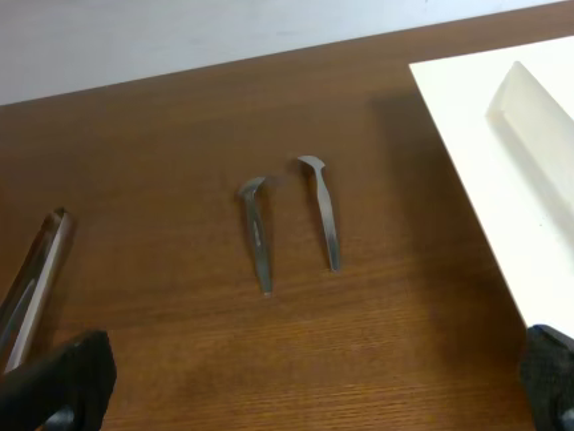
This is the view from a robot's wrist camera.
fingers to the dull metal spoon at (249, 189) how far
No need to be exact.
About 29 centimeters.
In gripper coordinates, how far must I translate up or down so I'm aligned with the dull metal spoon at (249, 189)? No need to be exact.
9 centimeters down.
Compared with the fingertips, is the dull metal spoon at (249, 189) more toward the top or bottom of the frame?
Top.
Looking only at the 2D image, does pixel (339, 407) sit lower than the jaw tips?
Yes.
